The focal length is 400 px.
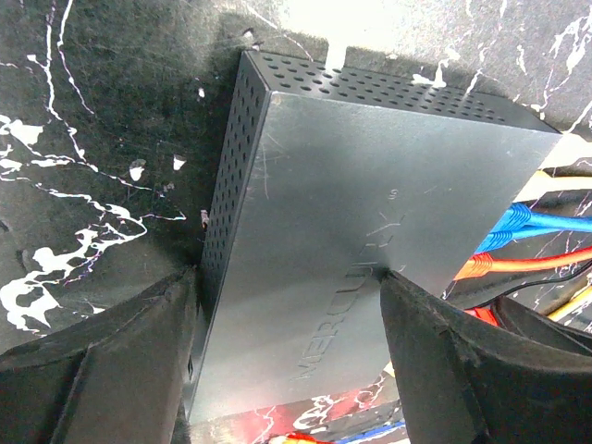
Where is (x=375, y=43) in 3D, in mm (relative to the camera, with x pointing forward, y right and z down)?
(111, 22, -50)

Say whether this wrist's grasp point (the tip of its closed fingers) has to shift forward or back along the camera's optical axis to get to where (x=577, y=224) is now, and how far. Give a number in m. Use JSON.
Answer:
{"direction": "forward", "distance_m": 0.042}

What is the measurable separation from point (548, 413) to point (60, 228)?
0.415 feet

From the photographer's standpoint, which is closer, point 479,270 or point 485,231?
point 485,231

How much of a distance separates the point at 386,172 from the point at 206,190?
0.183 feet

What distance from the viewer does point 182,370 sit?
0.415 ft

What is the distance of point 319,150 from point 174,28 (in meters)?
0.044

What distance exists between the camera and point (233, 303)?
0.128 meters

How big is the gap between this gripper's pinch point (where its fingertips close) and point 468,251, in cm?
6.9

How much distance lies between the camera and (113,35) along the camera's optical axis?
0.295ft

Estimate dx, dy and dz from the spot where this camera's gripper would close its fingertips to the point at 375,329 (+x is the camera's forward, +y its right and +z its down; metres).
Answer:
(0.023, 0.037, 0.027)

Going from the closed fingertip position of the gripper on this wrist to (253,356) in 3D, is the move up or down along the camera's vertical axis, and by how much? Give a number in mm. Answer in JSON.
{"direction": "down", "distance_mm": 33}

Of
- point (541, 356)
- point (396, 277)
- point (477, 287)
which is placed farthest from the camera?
point (477, 287)

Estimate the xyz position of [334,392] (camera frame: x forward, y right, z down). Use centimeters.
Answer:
(20.5, 2.0, 8.8)

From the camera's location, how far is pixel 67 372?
0.062m

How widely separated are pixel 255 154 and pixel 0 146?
64mm

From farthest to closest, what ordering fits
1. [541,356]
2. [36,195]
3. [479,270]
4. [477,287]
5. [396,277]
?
[477,287]
[479,270]
[396,277]
[36,195]
[541,356]

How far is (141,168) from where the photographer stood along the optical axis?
11.5cm

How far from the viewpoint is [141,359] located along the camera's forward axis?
9.2 centimetres

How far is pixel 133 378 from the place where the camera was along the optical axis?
8.8cm

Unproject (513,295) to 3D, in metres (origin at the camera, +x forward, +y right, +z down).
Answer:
(0.261, 0.143, 0.048)

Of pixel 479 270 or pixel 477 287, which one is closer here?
pixel 479 270

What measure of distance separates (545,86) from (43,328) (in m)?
0.203

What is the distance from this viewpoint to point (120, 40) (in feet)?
0.299

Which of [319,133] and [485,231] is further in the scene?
[485,231]

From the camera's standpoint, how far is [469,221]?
0.459 feet

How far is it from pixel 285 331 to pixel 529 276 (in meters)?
0.181
